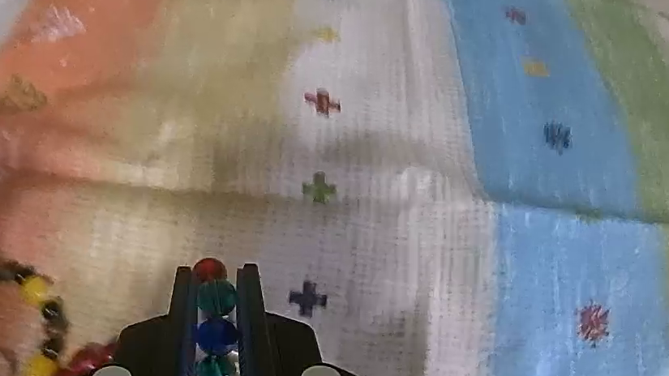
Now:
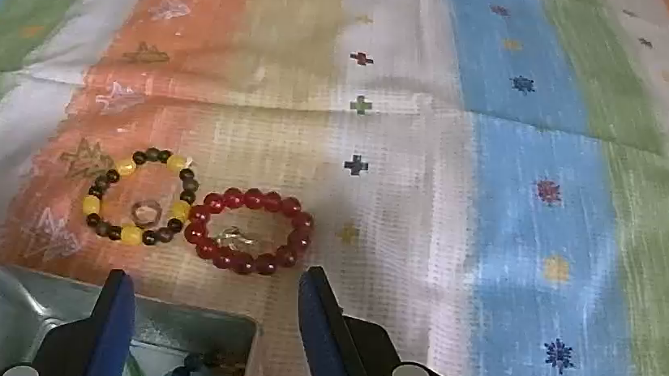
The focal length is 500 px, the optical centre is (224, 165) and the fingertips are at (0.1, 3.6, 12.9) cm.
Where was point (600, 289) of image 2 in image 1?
out of view
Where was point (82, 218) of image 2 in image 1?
out of view
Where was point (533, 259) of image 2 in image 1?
out of view
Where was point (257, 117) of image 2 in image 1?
[155, 212]
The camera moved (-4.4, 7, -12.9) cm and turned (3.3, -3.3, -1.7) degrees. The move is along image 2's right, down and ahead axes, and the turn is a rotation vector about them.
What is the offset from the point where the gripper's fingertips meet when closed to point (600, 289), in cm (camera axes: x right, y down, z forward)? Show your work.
In image 1: out of view, so can't triangulate
Estimated depth ≈ 24.3 cm
Right of the camera ≈ 23.9 cm
Down from the camera ≈ 7.9 cm
From the fingertips = (right, down, depth) - fingertips = (23.9, 7.9, 24.3) - (0.1, 3.6, 12.9) = (23.8, 4.3, 11.4) cm
Between the fingers? no
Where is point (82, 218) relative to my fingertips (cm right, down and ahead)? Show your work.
In image 1: out of view, so can't triangulate
Estimated depth ≈ 32.6 cm
Right of the camera ≈ -9.5 cm
Down from the camera ≈ 3.5 cm
From the fingertips = (right, down, depth) - fingertips = (-9.5, 3.5, 32.6) - (0.1, 3.6, 12.9) = (-9.6, -0.1, 19.7) cm
Between the fingers? no
